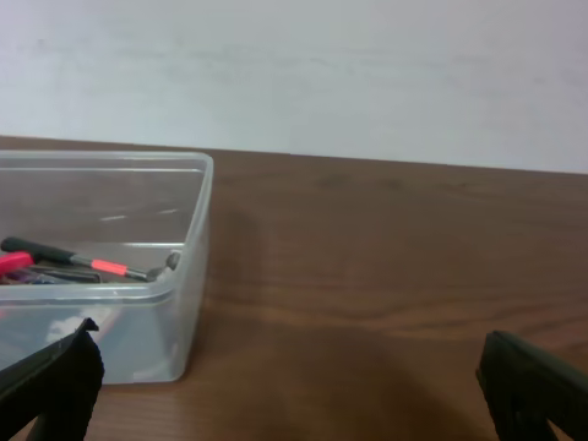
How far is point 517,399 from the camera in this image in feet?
0.269

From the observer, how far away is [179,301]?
0.233 meters

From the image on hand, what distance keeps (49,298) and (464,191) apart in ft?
1.633

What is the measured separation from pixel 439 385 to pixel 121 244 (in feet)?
1.036

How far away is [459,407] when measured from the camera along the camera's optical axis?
0.270 m

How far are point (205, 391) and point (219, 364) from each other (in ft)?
0.076

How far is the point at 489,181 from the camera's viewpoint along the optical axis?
1.870ft

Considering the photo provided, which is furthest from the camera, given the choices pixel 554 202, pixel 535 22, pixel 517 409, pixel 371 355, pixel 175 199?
pixel 554 202

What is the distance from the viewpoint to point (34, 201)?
0.363m

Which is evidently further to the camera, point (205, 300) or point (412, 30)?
point (412, 30)

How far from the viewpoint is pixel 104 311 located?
218mm

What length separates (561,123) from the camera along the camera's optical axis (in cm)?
55.9

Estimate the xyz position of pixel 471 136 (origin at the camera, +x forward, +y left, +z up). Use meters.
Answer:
(0.577, -0.256, 0.122)

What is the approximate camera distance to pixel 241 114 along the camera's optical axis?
57.8cm

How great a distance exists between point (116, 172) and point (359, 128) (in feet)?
1.164

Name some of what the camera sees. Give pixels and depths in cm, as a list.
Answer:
- white wall (388,74): 53.6 cm
- bin (143,333): 23.5 cm

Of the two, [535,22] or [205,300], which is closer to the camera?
[205,300]

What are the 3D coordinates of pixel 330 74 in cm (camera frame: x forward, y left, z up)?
(54.0, -4.9, 19.9)
